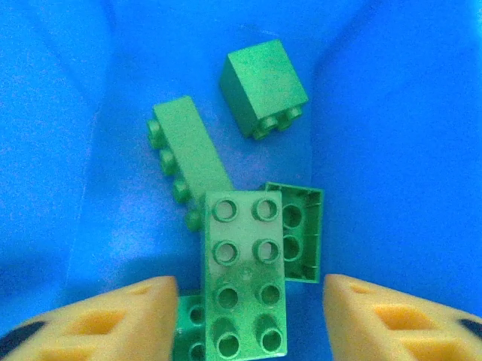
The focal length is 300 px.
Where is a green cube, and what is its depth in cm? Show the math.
Location: (263, 83)
Endpoints: (242, 49), (279, 124)
Size in pixels = √((279 − 242)² + (124 − 49)²) = 84 px
Actual size ≈ 4.5 cm
Depth = focal length × actual size / size in pixels = 300 × 4.5 / 84 = 16.1 cm
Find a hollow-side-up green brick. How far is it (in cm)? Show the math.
Location: (301, 226)
Endpoints: (288, 280), (292, 186)
Size in pixels = √((292 − 288)² + (280 − 186)²) = 94 px
Actual size ≈ 4.7 cm
Depth = focal length × actual size / size in pixels = 300 × 4.7 / 94 = 15.0 cm
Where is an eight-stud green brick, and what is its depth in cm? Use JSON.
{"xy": [245, 277], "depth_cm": 11.7}
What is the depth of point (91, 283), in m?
0.146
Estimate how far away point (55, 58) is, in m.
0.113
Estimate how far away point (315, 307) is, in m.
0.149
